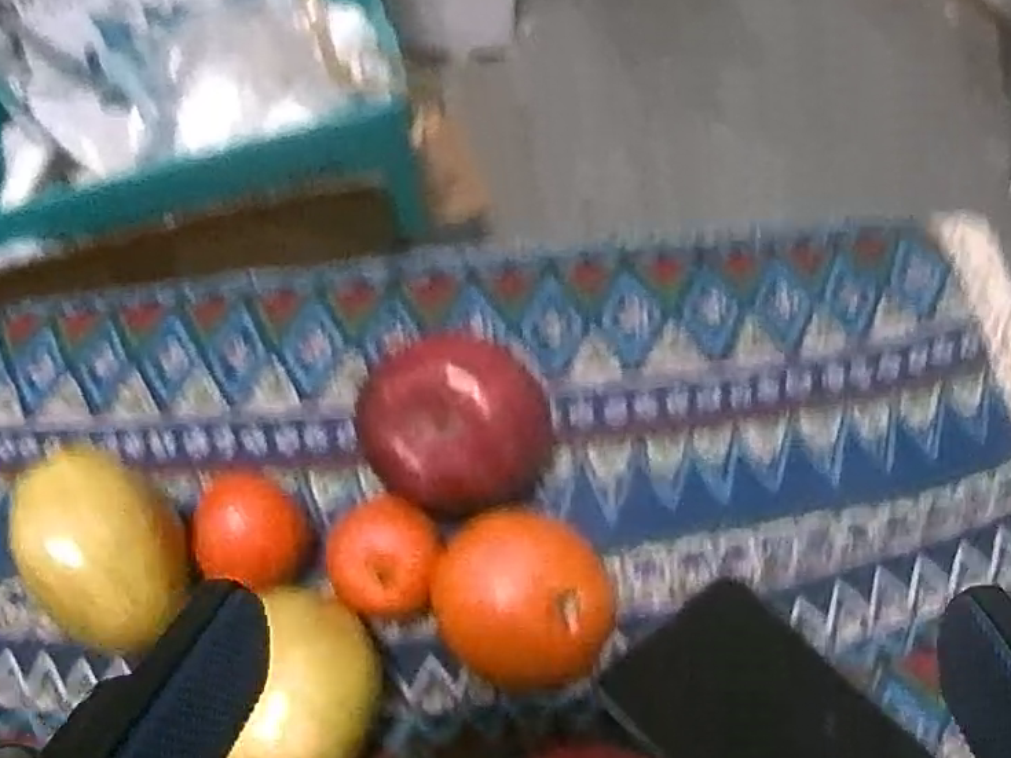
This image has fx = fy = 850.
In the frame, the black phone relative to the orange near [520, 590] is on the right.
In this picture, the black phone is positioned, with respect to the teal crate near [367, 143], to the right.
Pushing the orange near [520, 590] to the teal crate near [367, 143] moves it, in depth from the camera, farther
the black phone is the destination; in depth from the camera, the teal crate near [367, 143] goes closer
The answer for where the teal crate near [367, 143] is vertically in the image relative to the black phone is up.
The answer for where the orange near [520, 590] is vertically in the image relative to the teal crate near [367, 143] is down.
